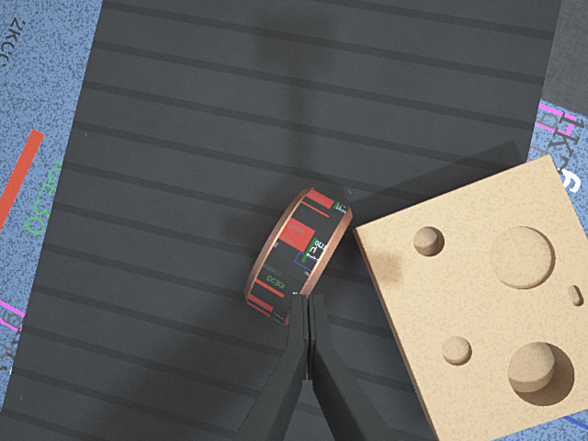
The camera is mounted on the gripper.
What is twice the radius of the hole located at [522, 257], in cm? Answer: 3.8 centimeters.
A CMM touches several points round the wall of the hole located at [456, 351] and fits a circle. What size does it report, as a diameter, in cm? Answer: 1.8 centimeters.
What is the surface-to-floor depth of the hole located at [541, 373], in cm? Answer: 2.1 centimeters.
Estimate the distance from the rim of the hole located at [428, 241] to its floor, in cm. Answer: 1.5 centimeters.
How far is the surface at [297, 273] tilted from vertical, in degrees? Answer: 81 degrees.
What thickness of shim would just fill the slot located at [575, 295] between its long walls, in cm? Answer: 0.7 centimeters.
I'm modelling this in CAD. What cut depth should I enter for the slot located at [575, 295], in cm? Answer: 0.4 centimeters.
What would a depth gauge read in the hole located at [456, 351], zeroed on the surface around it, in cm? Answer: 0.6 centimeters.
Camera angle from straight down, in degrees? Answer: 7 degrees.
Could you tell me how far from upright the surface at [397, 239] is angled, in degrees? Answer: 90 degrees.
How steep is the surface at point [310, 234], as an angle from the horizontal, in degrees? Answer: 21 degrees.
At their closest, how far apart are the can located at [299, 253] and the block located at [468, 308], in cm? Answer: 0.5 centimeters.
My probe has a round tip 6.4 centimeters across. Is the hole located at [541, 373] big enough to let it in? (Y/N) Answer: N.
